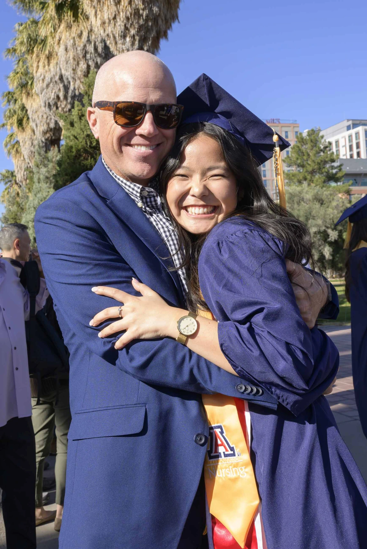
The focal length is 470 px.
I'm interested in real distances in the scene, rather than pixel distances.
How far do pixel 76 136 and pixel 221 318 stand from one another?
8.44m

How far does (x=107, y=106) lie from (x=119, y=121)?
8 centimetres

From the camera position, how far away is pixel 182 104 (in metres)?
1.88

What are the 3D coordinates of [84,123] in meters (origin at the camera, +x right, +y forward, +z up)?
(-1.95, 9.16, 2.96)

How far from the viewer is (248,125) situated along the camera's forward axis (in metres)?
1.88

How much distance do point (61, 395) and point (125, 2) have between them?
687 centimetres

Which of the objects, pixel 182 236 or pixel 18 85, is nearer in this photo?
pixel 182 236

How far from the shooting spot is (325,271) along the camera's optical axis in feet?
82.5

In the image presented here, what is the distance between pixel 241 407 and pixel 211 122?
3.44 feet

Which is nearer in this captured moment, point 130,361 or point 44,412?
point 130,361

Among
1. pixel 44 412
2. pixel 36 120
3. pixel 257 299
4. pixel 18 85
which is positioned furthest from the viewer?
pixel 18 85

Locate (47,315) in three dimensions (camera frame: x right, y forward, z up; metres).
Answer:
(-1.21, 4.15, -0.36)

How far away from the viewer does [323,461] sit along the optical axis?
4.77 ft

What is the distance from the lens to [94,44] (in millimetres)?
8781

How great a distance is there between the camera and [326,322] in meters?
15.4

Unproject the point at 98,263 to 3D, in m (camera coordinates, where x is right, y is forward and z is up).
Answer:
(-0.28, 1.52, 0.04)

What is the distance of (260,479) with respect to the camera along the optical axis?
1434mm

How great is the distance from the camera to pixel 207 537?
1.65 meters

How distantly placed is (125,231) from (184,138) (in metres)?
0.45

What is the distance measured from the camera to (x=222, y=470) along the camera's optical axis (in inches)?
58.6

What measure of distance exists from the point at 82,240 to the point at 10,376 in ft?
7.33

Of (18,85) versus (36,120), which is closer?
(36,120)

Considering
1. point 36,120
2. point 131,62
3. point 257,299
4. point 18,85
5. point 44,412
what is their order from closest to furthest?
point 257,299 → point 131,62 → point 44,412 → point 36,120 → point 18,85
